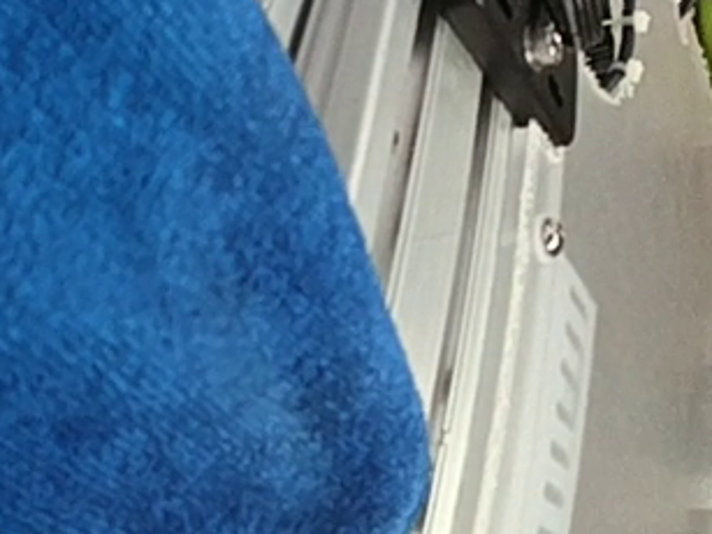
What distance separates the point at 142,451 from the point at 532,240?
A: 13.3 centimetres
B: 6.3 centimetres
A

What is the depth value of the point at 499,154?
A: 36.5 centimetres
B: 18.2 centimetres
B

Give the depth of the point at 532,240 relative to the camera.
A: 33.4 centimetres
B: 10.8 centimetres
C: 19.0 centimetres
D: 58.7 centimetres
C

